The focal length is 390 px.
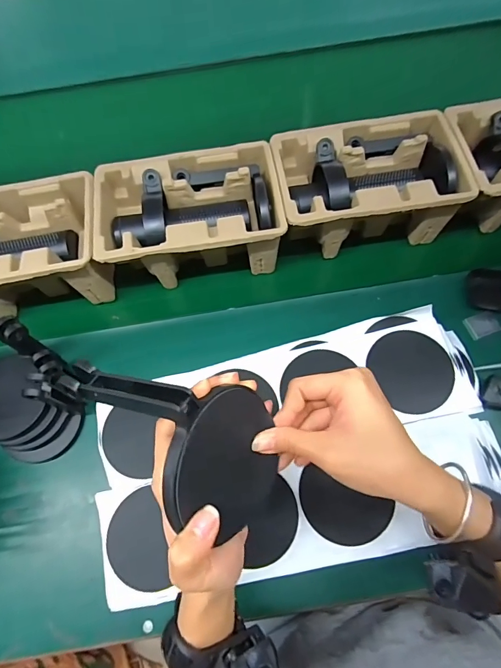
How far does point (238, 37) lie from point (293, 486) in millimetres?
1201

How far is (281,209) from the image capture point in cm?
45.9

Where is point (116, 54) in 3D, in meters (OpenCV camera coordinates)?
(-0.358, -0.744, 1.038)

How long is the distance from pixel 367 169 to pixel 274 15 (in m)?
0.82

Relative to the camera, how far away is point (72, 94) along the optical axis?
1.14 m

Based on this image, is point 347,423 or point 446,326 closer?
point 347,423

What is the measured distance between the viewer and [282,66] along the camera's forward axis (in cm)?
114.0

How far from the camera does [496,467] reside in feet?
1.39

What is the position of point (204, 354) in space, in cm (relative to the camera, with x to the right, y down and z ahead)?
(-6.8, 3.0, 57.5)

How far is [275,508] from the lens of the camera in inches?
15.77

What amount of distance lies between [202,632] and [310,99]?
1.30 meters

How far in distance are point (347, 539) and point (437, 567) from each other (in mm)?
116

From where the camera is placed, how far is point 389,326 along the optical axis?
461 millimetres

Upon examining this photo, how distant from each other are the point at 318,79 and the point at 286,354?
1028 mm

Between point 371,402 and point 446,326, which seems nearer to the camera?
point 371,402

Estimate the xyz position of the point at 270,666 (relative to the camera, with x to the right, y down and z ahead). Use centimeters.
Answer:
(1.4, 22.8, 26.8)

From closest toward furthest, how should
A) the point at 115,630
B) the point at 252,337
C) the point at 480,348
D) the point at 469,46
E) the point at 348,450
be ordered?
the point at 348,450 → the point at 115,630 → the point at 480,348 → the point at 252,337 → the point at 469,46

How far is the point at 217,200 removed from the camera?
511 millimetres

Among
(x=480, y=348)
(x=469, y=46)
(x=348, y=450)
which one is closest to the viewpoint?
(x=348, y=450)

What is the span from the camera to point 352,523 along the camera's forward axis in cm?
39.2

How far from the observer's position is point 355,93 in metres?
1.12

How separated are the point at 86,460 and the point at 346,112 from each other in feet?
3.85
